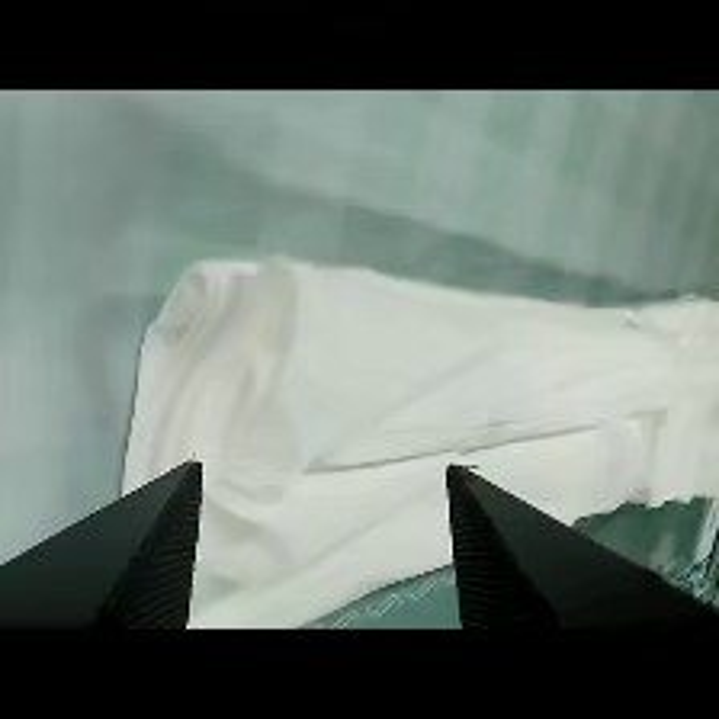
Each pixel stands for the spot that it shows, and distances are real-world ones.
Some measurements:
**Question:** Between the spot at [566, 268] and the spot at [470, 300], what's the distance? Spell it out.
**Answer:** Four inches.

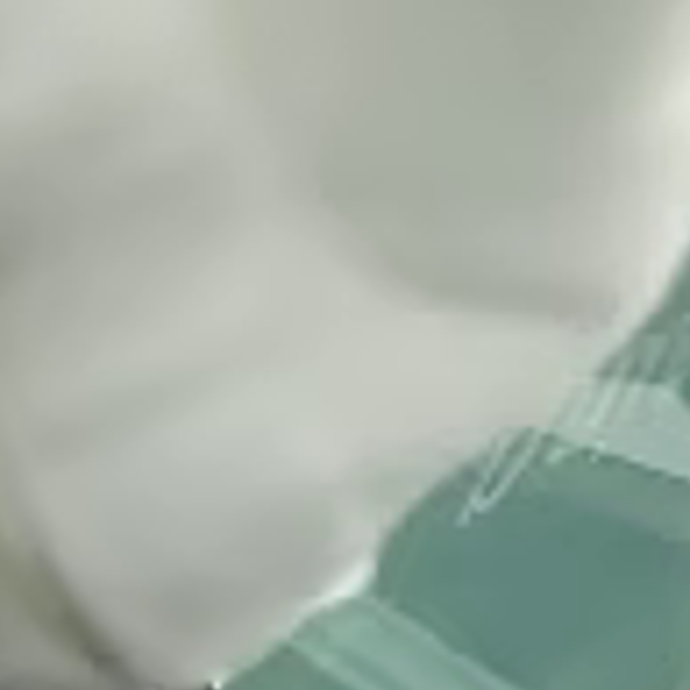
**Question:** Between the spot at [508, 544] and the spot at [686, 501], what's the distance? Spell it out.
**Answer:** Three inches.

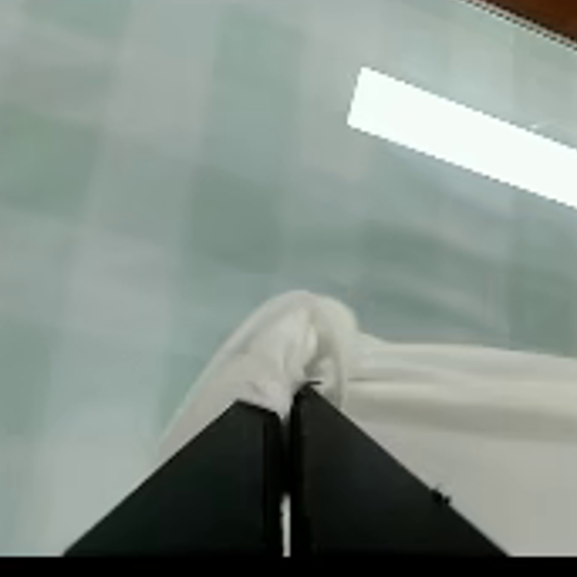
**Question:** Between the spot at [5, 65] and the spot at [35, 315], what's the distance? Spell it out.
**Answer:** Four inches.

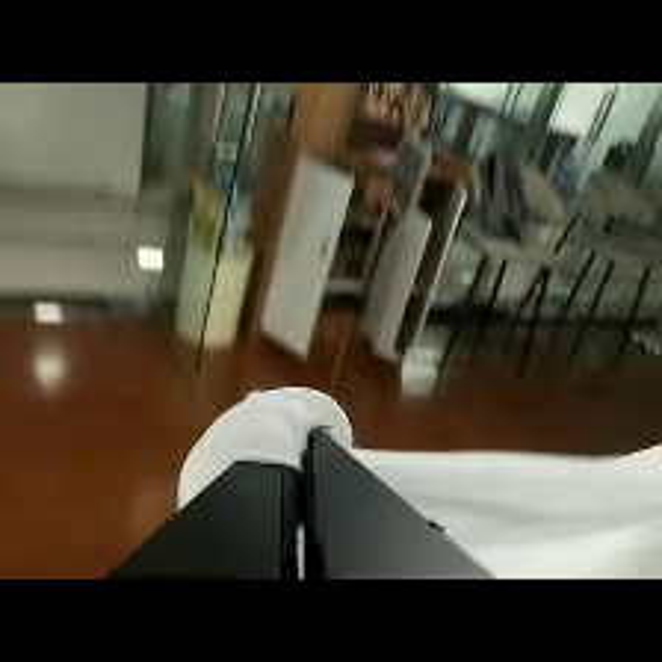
**Question:** Between the spot at [471, 320] and the spot at [208, 409], what's the distance? Spell it out.
**Answer:** Fifty-eight inches.

